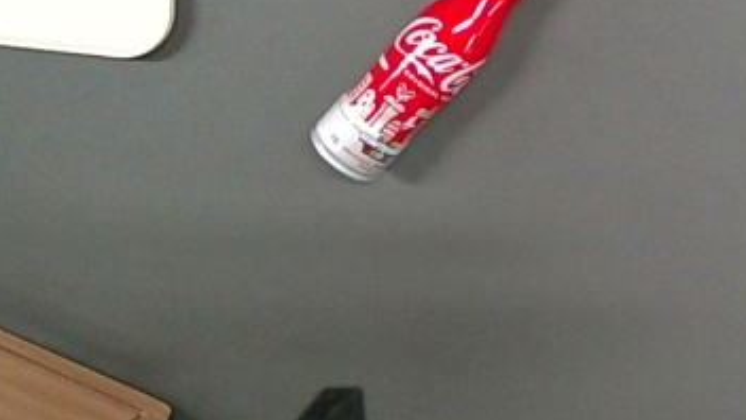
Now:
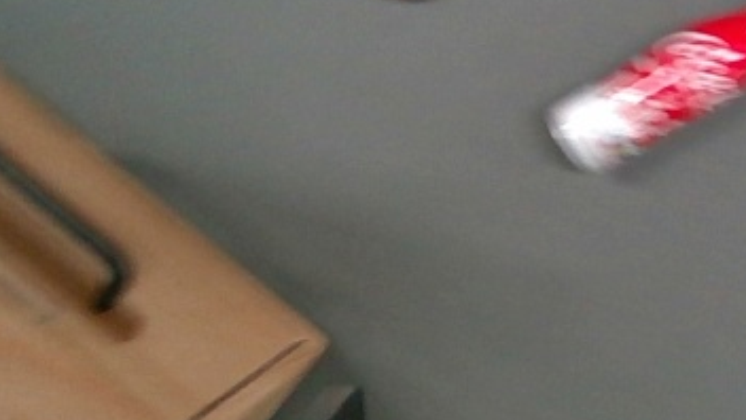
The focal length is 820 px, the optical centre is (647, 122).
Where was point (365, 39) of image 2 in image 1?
[121, 106]
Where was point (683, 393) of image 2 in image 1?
[525, 371]
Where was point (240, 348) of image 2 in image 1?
out of view
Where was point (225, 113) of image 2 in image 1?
[11, 213]
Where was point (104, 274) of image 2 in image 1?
out of view
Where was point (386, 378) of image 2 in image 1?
out of view
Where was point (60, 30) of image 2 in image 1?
out of view
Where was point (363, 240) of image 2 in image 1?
[178, 301]
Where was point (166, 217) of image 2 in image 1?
out of view
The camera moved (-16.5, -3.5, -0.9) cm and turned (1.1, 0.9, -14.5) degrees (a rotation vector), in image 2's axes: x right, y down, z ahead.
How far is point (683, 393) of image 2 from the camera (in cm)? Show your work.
Match in image 1: (525, 371)
Lens distortion: small
With the camera's turn undone = (525, 371) rotated by (-1.1, -0.9, 14.5) degrees = (450, 348)
Parallax in x = 450 - 683 = -233 px
Pixels from centre = 450 - 647 = -197 px
Depth = (focal length · move right - pixels from centre · move ahead) / parallax = (820 · (-16.5) - (-197) · (-0.9)) / (-233) = (-13530 - 177.3) / (-233) = -13707.3 / (-233) = 58.8 cm
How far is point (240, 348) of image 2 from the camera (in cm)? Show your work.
Match in image 1: out of view, so can't triangulate
Depth by eye ≈ 51.2 cm
